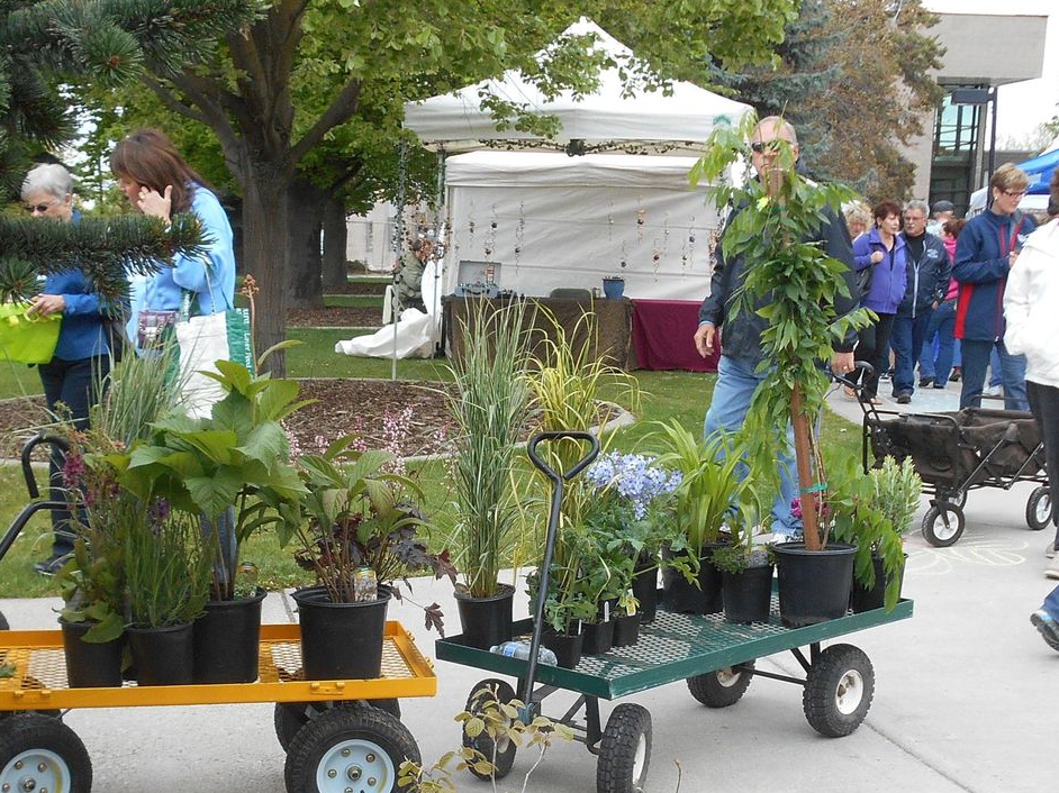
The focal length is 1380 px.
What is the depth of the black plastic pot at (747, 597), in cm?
468.4
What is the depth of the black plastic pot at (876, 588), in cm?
484.4
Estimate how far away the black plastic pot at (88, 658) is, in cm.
377.9
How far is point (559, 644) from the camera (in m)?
4.148
